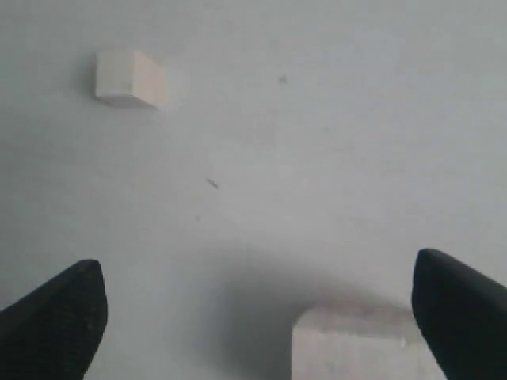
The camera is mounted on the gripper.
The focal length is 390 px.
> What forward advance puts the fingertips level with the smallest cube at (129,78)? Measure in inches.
Approximately 10 inches
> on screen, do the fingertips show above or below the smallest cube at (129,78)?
Below
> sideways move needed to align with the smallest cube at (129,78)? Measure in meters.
0.11 meters to the left
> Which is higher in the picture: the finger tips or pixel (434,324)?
The finger tips
